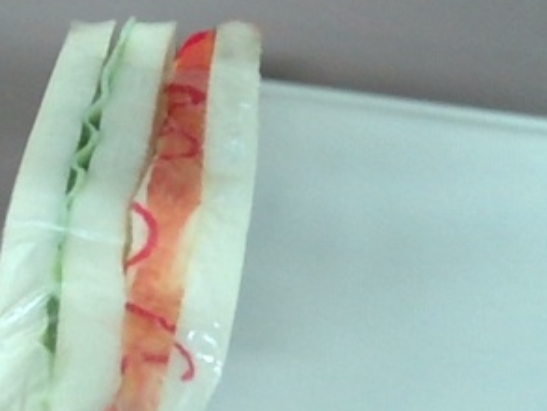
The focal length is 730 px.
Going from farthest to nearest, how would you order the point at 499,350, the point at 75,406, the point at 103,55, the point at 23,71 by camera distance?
the point at 499,350 > the point at 23,71 > the point at 103,55 > the point at 75,406

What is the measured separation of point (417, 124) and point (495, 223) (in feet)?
0.165

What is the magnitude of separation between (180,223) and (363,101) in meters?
0.146

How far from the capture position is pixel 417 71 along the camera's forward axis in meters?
0.269

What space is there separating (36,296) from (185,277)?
0.090ft

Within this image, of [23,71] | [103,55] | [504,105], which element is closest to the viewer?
[103,55]

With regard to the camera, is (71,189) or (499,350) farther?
(499,350)

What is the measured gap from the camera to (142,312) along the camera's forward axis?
12.8cm

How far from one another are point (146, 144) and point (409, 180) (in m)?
0.155

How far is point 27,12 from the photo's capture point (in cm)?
24.4

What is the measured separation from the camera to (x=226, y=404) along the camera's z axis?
0.301m

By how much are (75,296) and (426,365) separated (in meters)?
0.210

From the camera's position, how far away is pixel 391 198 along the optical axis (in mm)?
281

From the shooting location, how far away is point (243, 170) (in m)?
0.144

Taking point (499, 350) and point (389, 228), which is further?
point (499, 350)

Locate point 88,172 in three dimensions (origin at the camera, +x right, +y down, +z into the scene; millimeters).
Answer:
(-36, -6, 138)

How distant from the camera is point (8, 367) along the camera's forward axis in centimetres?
12.0

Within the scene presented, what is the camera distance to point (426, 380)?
0.307m

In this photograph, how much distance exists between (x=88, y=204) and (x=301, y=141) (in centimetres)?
14.5

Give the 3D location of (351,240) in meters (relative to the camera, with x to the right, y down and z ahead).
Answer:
(0.029, 0.013, 0.284)

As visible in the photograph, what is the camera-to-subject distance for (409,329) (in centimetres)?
29.9

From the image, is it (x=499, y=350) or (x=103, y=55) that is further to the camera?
(x=499, y=350)

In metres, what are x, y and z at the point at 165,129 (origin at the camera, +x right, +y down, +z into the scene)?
(-0.022, -0.015, 0.147)
